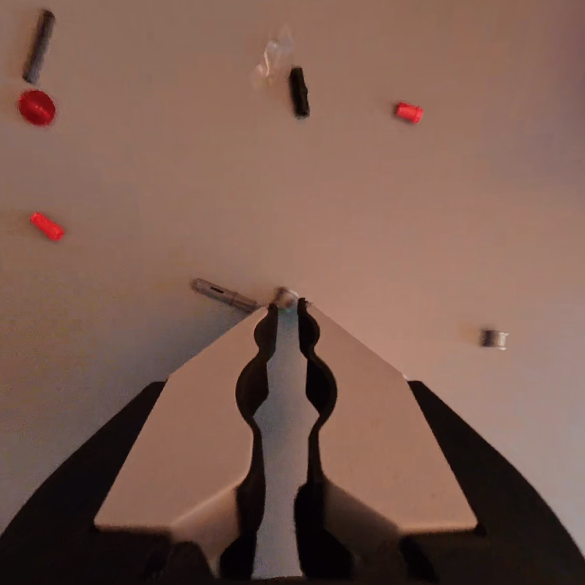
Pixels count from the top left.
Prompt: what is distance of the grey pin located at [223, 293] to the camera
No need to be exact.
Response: 150 mm

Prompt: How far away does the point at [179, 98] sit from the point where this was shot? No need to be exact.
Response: 154 mm

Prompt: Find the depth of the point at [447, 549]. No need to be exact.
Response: 56 mm

